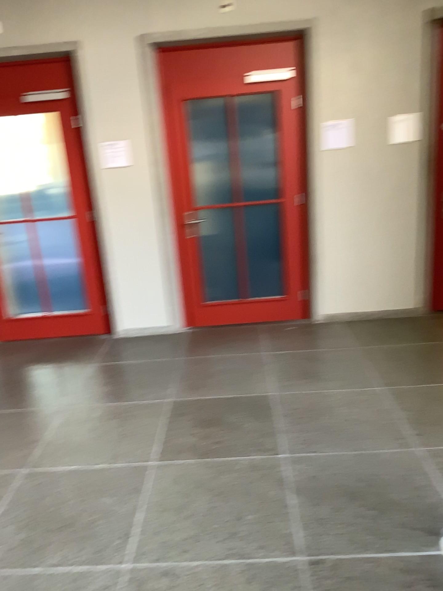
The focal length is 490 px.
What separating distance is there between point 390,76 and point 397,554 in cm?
348

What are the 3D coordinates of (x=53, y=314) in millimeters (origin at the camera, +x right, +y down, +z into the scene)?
(-1622, 194, 4668)

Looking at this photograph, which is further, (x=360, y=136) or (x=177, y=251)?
(x=177, y=251)

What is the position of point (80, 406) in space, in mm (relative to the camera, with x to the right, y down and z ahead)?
(-943, 749, 3244)

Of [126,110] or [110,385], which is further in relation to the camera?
[126,110]

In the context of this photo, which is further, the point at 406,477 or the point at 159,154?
the point at 159,154

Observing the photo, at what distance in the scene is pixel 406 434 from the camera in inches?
105

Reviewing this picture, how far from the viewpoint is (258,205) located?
14.0 feet

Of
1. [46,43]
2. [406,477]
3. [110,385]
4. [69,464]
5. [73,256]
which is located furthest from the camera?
[73,256]

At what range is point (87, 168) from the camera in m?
4.15

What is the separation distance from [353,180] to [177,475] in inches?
113

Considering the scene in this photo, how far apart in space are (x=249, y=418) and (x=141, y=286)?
1896 mm

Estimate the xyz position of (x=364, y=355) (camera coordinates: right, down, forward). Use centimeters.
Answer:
(107, 47, 368)

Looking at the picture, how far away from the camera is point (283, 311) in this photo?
4.51 meters

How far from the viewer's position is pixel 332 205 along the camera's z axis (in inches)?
165

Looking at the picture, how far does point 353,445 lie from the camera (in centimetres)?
260

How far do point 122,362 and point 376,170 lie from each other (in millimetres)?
2643

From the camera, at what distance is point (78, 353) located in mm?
4164

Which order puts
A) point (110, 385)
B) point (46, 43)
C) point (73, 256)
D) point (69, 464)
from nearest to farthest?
point (69, 464)
point (110, 385)
point (46, 43)
point (73, 256)

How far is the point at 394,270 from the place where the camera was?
171 inches

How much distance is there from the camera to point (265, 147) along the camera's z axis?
4.15m

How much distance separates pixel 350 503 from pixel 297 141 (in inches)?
116

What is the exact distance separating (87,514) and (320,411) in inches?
56.9
